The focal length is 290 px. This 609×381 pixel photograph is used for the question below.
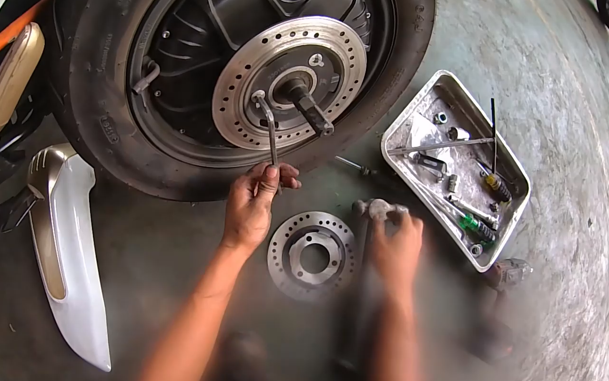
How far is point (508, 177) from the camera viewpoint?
2.053ft

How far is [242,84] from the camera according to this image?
253 millimetres

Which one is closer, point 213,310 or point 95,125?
point 95,125

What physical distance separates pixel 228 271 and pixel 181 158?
0.15 meters

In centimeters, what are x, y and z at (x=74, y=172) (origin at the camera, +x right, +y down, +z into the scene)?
(-44.5, -5.1, 44.4)

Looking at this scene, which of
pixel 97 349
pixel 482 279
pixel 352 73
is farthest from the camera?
pixel 482 279

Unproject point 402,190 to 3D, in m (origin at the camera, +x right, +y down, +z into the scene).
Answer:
(0.195, -0.004, 0.565)

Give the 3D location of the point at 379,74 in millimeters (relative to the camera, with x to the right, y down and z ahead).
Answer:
(109, -168, 389)

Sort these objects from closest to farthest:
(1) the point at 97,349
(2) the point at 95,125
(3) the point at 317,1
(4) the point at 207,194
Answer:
(2) the point at 95,125, (3) the point at 317,1, (4) the point at 207,194, (1) the point at 97,349

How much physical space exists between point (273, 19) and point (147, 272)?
1.629 feet

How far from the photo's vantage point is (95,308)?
1.470 feet

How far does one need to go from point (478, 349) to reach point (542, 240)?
0.37 meters

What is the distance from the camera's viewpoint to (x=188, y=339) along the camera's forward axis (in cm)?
29.0

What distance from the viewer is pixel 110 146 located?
0.24m

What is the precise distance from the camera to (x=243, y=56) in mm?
225

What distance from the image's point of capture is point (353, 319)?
1.816 feet

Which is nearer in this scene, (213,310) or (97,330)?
(213,310)

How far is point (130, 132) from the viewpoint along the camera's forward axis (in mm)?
259

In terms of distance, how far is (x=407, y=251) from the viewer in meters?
0.41

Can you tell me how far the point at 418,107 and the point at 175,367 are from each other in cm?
64.4

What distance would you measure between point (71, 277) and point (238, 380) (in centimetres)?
38.8

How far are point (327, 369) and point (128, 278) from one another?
452mm

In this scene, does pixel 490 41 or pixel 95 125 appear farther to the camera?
pixel 490 41
